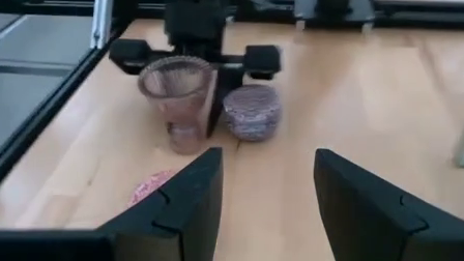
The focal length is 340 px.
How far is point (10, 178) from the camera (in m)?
0.34
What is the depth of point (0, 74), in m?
1.84
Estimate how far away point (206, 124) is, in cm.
35.8
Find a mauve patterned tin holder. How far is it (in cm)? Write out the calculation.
Location: (251, 113)
Opposite edges: (224, 112), (281, 112)
Apparent size = 281 - 224 = 57 px
Real size: about 6.0 cm
Distance from the camera = focal length * real size / apparent size = 340 * 6.0 / 57 = 35.8 cm
